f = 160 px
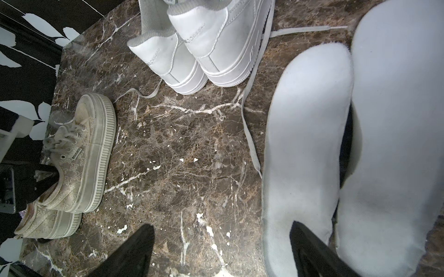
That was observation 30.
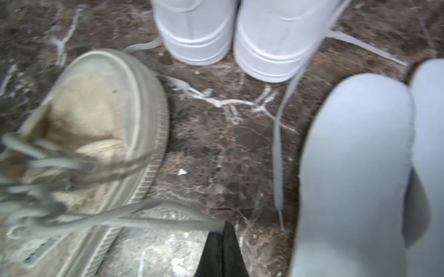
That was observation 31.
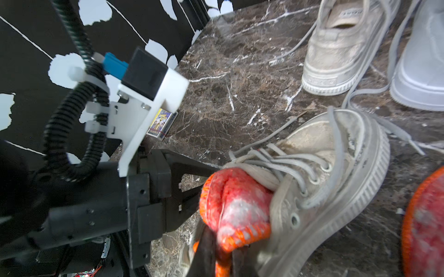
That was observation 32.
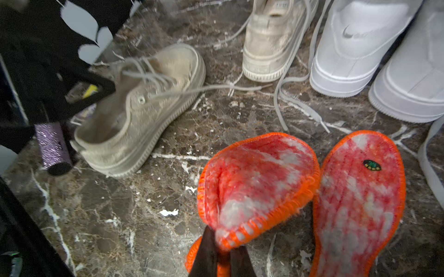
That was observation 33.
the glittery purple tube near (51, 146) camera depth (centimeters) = 32
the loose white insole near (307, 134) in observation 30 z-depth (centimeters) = 17
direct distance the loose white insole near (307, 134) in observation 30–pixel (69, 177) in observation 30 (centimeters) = 42
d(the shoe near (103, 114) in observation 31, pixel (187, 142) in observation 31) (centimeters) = 7
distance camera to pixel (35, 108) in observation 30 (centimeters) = 57
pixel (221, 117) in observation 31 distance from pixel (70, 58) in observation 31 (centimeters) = 18
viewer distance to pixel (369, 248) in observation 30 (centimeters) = 14
